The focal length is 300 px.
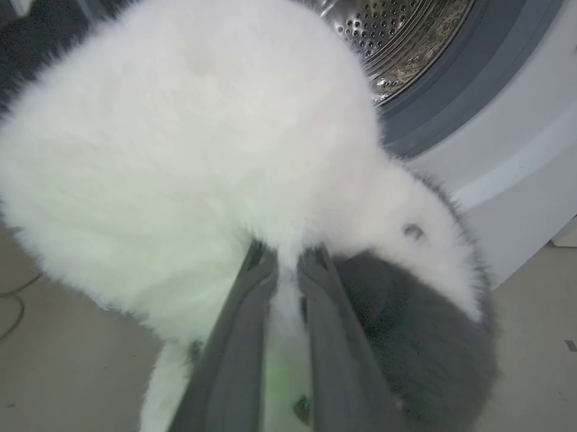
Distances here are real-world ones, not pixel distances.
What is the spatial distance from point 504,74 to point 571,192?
14.6 cm

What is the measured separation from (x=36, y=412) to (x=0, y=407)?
59 millimetres

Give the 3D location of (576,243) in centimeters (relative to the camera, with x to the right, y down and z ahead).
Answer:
(61.0, 6.0, 58.9)

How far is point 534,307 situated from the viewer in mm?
546

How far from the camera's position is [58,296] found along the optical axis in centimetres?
55.0

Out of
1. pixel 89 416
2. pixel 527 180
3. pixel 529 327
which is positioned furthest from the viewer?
pixel 529 327

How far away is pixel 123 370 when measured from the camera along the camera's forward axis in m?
0.464

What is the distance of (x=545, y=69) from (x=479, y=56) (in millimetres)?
46

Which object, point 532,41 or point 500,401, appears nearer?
point 532,41

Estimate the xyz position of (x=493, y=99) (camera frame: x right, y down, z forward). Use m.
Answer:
(0.160, -0.091, 0.220)

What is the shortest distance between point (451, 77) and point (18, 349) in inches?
28.58

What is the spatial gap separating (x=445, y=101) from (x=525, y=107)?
60mm

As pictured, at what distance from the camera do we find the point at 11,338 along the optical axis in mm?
494

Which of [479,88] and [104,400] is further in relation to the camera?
[104,400]

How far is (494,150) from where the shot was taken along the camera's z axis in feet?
0.824

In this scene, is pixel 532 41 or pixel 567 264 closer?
pixel 532 41

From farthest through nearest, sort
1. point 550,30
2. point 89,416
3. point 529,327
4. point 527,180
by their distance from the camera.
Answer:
point 529,327 → point 89,416 → point 527,180 → point 550,30

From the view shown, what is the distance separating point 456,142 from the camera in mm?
250

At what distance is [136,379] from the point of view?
0.455 m

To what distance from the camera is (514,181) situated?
259mm

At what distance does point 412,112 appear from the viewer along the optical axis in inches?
10.61

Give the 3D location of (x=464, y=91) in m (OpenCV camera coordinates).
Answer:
(0.141, -0.100, 0.225)
